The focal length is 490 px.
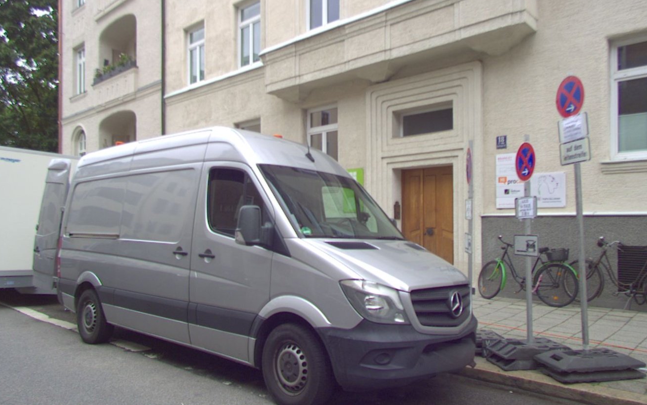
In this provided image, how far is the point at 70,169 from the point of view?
7332 mm

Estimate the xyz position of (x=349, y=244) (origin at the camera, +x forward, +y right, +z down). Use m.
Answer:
(4.00, 0.20, 0.33)

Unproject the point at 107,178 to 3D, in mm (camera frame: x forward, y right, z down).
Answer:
(6325, -2833, -299)

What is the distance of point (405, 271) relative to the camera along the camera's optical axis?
382 centimetres

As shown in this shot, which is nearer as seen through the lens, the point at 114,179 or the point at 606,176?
the point at 114,179

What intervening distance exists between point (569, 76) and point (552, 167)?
4308mm

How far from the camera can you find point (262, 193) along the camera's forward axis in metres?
4.34

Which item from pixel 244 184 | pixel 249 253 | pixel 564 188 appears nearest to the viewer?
pixel 249 253

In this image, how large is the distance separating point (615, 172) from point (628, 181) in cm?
23

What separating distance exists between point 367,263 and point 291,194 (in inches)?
38.7

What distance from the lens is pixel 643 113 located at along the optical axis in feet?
26.9

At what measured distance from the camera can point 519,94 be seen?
9.24 m

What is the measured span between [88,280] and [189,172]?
7.81 feet

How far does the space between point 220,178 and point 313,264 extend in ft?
5.32

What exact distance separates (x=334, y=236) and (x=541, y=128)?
21.0 ft

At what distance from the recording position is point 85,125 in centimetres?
2232

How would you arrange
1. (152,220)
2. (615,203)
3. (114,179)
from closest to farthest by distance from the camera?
(152,220) → (114,179) → (615,203)

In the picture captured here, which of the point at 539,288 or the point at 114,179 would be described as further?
the point at 539,288

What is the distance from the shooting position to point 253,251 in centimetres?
426

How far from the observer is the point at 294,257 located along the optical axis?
13.1ft

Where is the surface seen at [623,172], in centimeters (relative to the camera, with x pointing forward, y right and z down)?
(809, 483, -47)

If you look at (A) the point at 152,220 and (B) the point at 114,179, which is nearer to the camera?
(A) the point at 152,220

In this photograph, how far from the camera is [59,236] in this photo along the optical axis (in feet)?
23.6
